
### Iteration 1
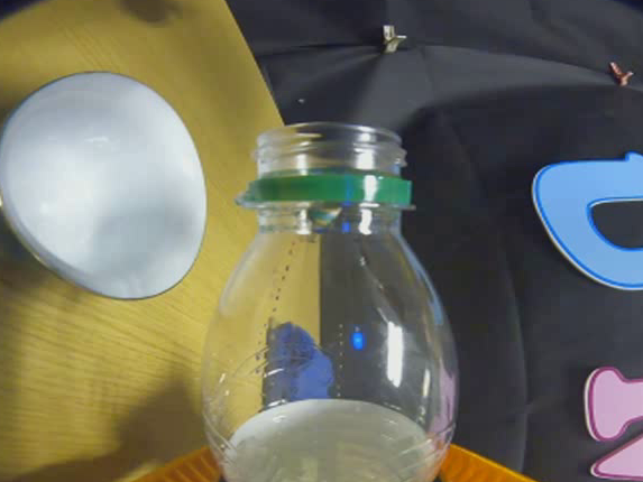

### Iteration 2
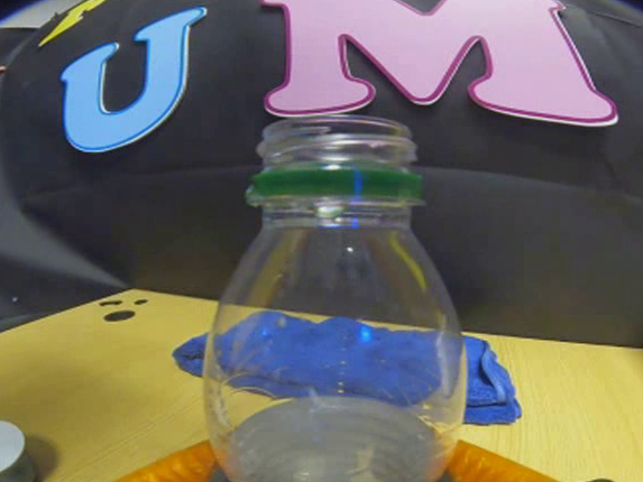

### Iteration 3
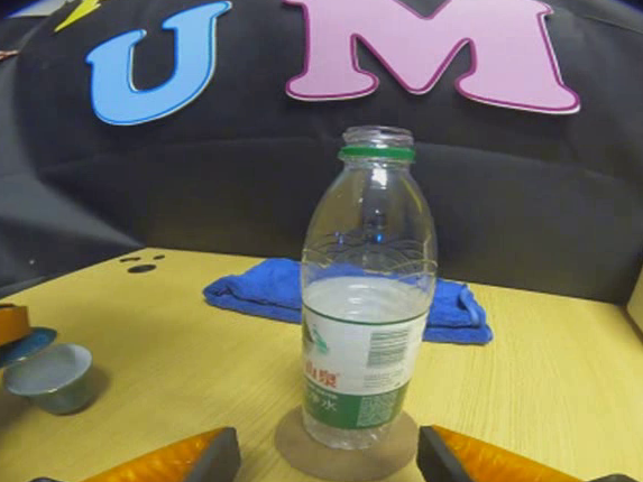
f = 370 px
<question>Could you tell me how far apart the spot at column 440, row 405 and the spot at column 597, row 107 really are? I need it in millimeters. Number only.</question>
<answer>475</answer>
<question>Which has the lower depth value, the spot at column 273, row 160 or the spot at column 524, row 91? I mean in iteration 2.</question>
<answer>spot at column 273, row 160</answer>
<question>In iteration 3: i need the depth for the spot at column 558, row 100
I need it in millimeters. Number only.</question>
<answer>369</answer>
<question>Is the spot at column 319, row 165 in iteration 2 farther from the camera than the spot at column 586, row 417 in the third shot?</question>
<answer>no</answer>
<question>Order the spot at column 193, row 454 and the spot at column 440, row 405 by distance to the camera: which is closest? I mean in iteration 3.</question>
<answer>spot at column 193, row 454</answer>
